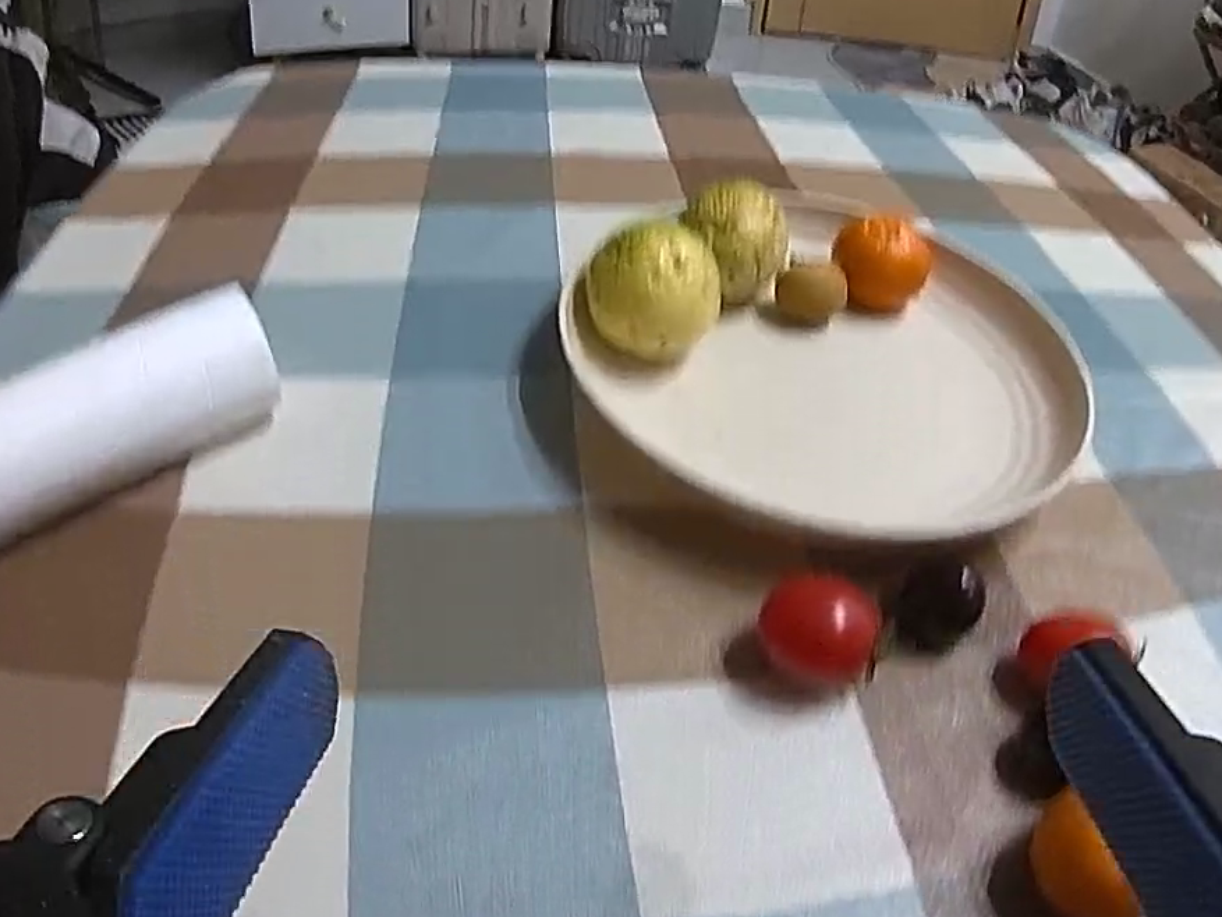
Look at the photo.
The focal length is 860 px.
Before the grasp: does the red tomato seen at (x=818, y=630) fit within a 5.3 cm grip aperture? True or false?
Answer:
true
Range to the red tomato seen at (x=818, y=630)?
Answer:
approx. 24.3 cm
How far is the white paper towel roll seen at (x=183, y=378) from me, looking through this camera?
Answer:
approx. 27.4 cm
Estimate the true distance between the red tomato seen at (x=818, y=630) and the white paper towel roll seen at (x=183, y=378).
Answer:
approx. 23.6 cm
